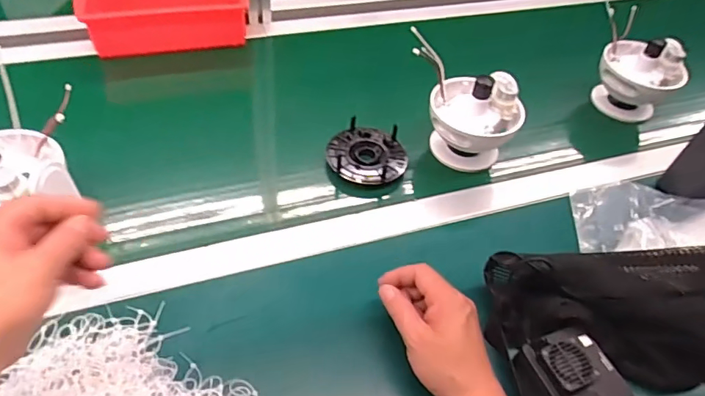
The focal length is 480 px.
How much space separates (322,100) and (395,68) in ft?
0.58

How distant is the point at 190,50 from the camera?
75.2 cm

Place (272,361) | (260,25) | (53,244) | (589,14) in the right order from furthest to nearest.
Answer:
(260,25) → (589,14) → (272,361) → (53,244)

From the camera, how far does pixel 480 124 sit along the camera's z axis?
1.903 ft

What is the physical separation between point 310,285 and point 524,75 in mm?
521

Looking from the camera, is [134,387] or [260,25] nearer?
[134,387]

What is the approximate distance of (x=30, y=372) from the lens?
40.6 centimetres

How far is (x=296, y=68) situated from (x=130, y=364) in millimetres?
743

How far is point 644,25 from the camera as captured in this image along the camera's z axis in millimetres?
946

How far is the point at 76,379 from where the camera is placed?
0.40 meters

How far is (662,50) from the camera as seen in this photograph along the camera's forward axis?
0.64 metres

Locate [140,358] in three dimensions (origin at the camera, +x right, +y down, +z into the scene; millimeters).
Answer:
(-186, 142, 425)

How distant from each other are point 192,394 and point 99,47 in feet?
1.78

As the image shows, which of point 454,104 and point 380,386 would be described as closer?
point 380,386

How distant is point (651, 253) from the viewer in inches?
18.62

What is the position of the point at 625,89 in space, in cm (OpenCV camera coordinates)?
(37.9, -15.0, 67.1)

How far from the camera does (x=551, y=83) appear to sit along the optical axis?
29.69 inches

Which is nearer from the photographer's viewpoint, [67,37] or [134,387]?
[134,387]

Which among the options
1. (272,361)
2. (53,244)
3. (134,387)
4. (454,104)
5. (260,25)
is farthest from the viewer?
(260,25)

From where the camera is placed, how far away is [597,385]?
0.41 metres

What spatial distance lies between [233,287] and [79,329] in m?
0.14

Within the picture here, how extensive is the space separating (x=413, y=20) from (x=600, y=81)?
347 mm

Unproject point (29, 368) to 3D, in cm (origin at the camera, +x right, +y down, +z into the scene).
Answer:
(-27.3, 14.4, 40.8)
